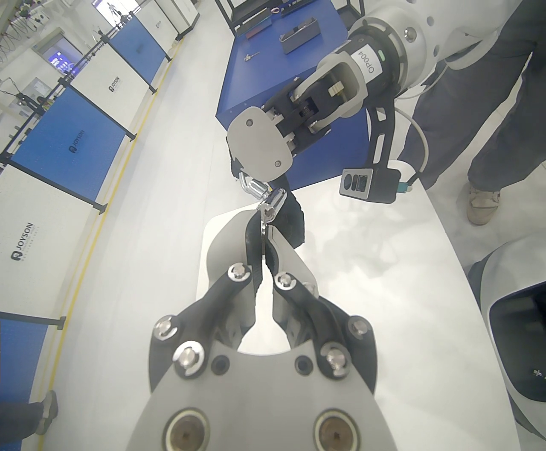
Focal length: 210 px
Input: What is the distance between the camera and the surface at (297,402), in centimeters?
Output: About 5.2 cm.
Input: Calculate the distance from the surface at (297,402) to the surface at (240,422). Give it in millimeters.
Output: My estimate is 15 mm.
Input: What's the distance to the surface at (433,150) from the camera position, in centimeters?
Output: The camera is 70.7 cm from the surface at (433,150).
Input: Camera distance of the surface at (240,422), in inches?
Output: Maybe 1.9 in.
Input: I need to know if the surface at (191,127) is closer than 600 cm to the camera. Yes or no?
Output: yes
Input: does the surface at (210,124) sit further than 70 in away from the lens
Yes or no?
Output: yes
